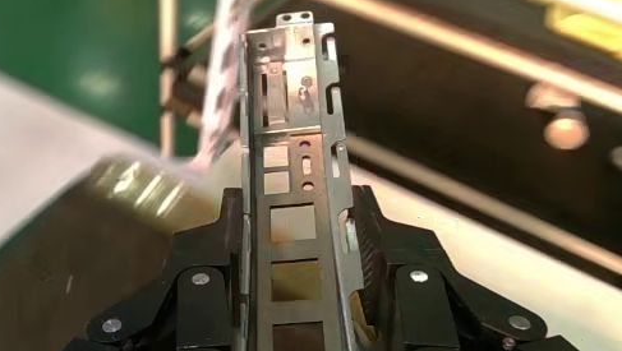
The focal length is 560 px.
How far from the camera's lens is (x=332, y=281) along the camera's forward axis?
0.504ft

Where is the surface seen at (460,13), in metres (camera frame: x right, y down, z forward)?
(0.222, -0.243, 0.869)

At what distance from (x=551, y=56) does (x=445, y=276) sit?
2.636ft

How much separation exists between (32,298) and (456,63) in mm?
1333

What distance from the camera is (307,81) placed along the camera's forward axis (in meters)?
0.197

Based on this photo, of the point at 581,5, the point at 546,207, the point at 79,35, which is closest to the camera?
the point at 581,5

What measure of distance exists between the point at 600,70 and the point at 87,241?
741 mm

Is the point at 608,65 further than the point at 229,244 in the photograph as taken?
Yes

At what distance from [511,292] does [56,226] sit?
380 millimetres

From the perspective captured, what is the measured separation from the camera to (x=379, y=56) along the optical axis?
1.461 metres

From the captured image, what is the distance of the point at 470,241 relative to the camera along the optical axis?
0.524 meters

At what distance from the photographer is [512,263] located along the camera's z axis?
51.4 cm

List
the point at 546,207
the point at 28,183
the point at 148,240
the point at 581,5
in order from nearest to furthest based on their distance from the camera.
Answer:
the point at 148,240 → the point at 28,183 → the point at 581,5 → the point at 546,207

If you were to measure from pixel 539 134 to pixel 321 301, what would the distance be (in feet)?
4.287

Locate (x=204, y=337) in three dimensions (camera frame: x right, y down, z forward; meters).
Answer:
(-0.020, 0.030, 0.100)

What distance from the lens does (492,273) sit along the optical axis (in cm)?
50.3

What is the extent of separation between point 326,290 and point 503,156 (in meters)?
1.180

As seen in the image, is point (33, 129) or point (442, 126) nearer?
point (33, 129)

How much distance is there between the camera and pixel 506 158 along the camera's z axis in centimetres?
125.2

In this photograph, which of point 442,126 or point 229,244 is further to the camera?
point 442,126

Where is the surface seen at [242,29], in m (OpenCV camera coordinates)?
(-0.062, -0.128, 0.493)

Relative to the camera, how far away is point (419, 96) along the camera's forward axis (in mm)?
1366

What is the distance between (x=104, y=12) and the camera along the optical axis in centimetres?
162.2
